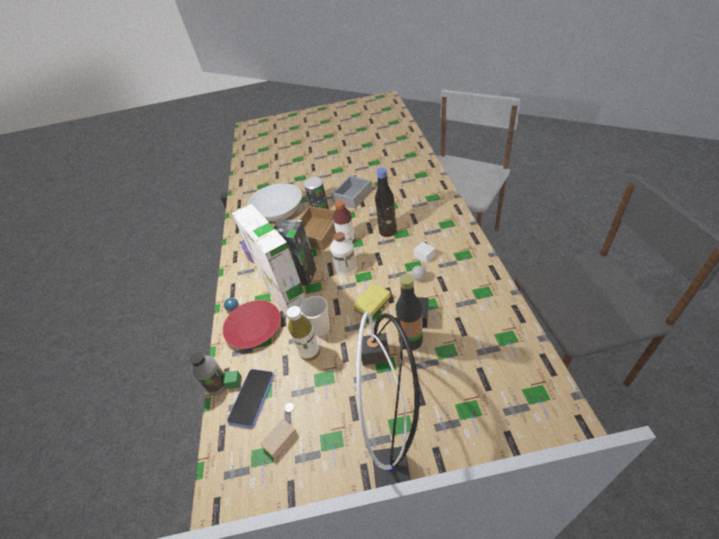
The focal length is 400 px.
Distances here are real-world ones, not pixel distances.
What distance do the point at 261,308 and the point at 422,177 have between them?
780 mm

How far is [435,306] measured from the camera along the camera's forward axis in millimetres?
1076

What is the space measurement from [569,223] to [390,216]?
1805mm

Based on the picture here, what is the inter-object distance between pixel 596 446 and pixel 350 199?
3.290 ft

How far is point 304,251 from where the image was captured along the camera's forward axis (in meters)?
1.129

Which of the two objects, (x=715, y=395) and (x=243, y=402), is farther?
(x=715, y=395)

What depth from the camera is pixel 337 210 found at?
1.208 m

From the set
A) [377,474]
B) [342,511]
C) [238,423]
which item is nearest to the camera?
[342,511]

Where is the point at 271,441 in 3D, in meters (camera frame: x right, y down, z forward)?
(-0.187, 0.368, 0.857)

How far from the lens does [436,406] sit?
0.886 meters

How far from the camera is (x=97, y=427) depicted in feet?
6.506

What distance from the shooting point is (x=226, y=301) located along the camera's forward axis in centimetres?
113.2

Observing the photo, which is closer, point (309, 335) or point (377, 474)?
point (377, 474)

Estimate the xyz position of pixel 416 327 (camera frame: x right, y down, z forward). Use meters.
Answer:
(0.132, 0.134, 0.929)

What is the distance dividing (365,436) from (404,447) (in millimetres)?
150

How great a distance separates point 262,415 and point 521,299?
71.1 cm

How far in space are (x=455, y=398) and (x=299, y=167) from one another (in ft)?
3.771

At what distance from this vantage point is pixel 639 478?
5.027 feet

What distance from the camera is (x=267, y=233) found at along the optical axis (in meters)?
0.924

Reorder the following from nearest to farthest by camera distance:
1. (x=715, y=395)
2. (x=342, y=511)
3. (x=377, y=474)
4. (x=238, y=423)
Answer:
1. (x=342, y=511)
2. (x=377, y=474)
3. (x=238, y=423)
4. (x=715, y=395)

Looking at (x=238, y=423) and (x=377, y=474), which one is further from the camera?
(x=238, y=423)

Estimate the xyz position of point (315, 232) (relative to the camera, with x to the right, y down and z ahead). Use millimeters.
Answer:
(-151, -126, 1357)

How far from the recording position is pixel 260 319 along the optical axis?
1.120 metres
